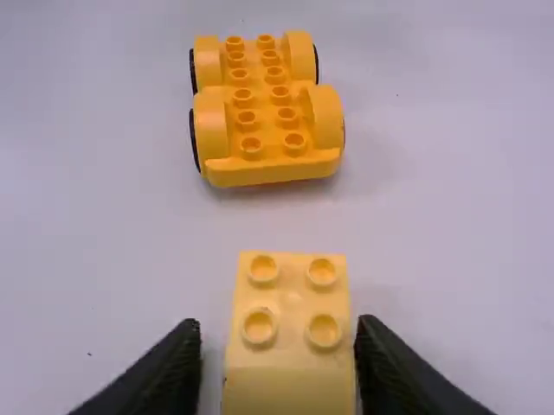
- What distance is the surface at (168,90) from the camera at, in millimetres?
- 186 millimetres.
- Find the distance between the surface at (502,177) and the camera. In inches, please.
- 5.9 inches.
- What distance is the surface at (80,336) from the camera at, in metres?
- 0.104 metres.
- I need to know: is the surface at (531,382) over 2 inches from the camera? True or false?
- True.
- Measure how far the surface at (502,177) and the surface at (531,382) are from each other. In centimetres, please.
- 8.7 centimetres.
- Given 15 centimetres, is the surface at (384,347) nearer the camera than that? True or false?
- True.
